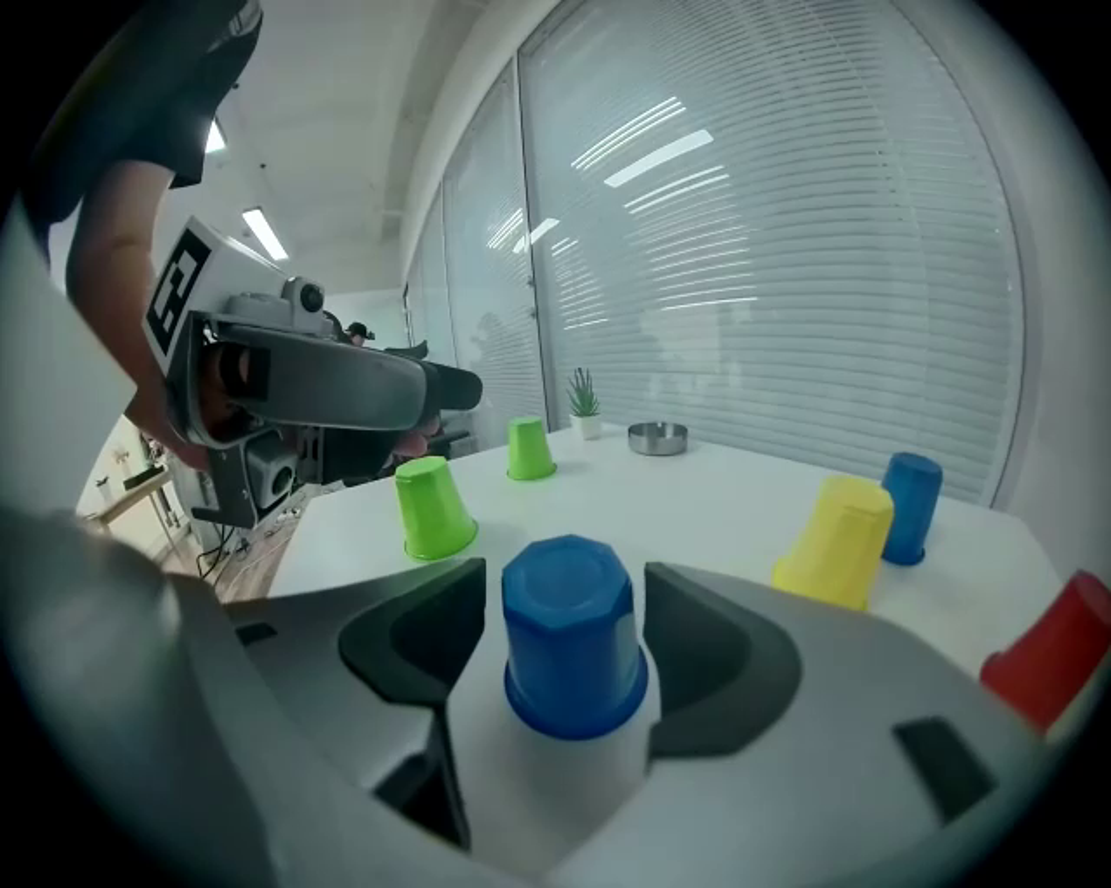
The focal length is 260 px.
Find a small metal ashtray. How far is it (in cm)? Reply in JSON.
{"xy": [653, 439], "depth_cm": 37.9}
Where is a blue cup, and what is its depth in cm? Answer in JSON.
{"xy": [568, 587], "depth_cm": 7.8}
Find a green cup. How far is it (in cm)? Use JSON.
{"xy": [438, 522], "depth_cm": 19.5}
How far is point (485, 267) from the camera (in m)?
1.010
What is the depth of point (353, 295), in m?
3.118
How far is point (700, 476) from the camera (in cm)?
30.7
